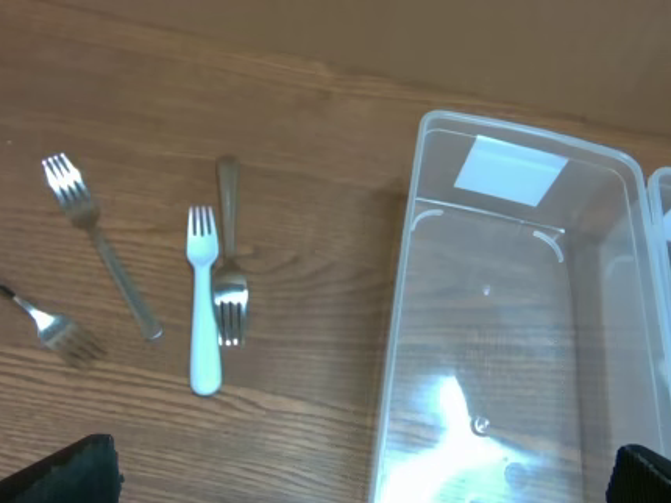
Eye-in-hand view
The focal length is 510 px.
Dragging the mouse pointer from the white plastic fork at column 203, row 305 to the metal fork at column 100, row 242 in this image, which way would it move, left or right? left
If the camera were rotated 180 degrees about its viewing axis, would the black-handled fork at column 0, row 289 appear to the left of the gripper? no
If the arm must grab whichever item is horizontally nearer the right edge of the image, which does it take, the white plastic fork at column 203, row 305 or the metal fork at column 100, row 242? the white plastic fork
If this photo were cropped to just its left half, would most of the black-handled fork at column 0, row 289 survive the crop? yes
